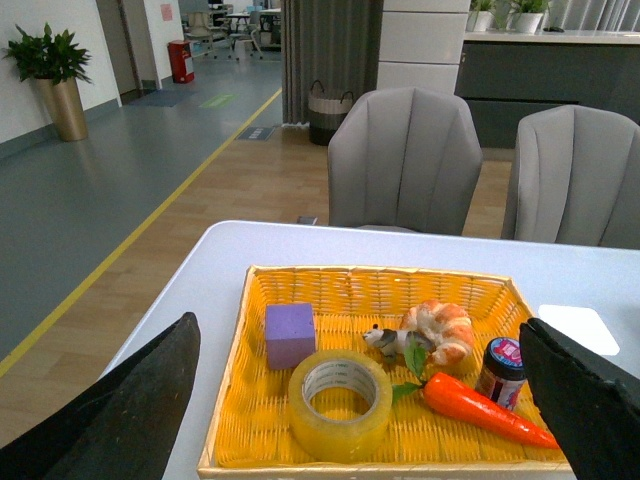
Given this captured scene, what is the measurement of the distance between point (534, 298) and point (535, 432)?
11.38 inches

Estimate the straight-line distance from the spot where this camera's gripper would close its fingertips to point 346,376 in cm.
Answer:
38.4

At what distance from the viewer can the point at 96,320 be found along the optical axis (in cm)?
167.2

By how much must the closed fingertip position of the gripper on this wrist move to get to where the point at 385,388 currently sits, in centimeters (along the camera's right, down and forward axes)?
(6.0, 12.9, 31.5)

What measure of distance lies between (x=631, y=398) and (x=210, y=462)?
1.164 ft

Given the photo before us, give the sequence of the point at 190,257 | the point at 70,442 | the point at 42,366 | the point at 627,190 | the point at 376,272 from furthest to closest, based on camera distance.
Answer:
the point at 42,366
the point at 627,190
the point at 190,257
the point at 376,272
the point at 70,442

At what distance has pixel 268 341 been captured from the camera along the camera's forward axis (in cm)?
46.0

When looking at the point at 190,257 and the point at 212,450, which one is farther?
the point at 190,257

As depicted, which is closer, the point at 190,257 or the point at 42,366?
the point at 190,257

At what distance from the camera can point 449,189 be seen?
1038 mm

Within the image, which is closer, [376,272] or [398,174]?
[376,272]

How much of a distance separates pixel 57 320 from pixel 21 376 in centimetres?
29.0

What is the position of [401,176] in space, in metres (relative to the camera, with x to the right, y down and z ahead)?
(0.223, -0.185, 1.082)

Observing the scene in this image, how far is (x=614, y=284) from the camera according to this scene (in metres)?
0.677

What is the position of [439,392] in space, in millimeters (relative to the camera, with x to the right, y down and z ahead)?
(132, 162, 436)

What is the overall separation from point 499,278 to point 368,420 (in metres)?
0.307

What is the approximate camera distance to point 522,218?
0.967 metres

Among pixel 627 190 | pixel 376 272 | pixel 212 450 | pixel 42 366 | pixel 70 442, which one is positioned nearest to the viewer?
pixel 70 442

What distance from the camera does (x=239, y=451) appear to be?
0.394 metres

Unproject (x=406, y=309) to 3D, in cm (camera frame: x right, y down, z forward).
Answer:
(12.8, 9.5, 58.5)

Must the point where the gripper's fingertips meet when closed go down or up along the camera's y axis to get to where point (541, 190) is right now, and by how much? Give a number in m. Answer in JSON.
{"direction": "up", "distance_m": 0.154}

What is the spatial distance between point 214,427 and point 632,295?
0.678 meters

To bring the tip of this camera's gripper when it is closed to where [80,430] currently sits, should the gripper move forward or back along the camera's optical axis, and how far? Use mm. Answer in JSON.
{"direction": "back", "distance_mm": 39}

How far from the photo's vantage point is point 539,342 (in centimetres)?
9.1

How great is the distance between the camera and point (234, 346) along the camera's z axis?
0.449m

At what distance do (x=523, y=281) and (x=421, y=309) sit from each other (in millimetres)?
260

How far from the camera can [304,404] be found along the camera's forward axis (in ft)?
1.315
